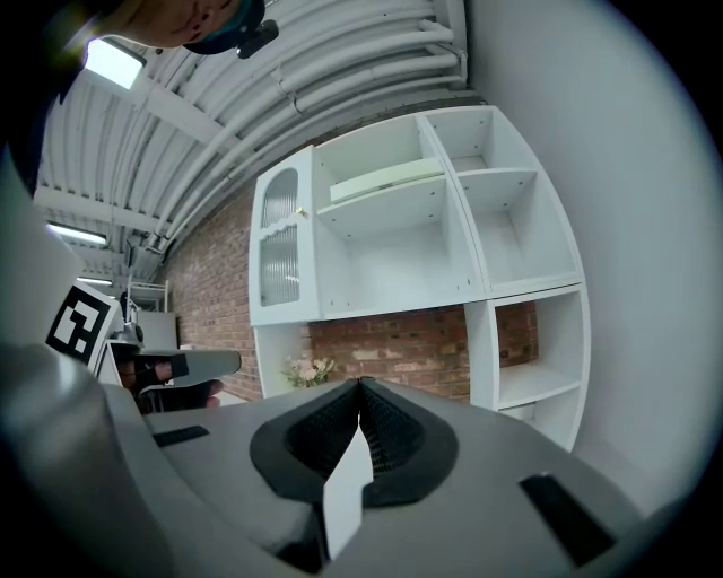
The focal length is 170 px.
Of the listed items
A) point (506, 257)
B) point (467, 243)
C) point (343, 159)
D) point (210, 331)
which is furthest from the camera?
point (210, 331)

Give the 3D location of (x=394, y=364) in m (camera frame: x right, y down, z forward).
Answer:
(0.137, 0.308, 0.665)

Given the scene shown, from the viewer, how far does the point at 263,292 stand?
532 millimetres

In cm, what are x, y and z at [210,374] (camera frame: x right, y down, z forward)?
(-13.5, 7.6, 11.3)

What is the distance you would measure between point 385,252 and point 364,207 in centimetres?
21.7

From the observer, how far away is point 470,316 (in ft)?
1.52

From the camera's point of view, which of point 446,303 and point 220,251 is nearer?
point 446,303

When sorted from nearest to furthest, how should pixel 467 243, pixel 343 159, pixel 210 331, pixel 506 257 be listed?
pixel 467 243, pixel 506 257, pixel 343 159, pixel 210 331

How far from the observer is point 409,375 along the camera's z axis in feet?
2.10

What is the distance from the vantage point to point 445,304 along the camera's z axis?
0.36 meters

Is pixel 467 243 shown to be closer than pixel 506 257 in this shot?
Yes

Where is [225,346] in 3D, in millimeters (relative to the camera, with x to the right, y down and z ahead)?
(-1088, 451, 1114)

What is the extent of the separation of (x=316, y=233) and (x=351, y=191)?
158 mm

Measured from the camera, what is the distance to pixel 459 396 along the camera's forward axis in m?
0.56

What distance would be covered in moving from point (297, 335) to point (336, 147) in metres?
0.81

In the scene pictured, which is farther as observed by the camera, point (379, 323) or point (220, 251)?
point (220, 251)

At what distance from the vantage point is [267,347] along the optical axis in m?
0.56

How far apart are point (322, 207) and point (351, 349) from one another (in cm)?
58.7

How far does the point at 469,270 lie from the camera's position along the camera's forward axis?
37.7cm

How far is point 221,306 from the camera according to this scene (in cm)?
115.9

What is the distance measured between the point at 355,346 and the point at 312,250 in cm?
46.5

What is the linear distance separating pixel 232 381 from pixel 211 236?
4.578 feet

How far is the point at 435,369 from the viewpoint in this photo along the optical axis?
0.61m
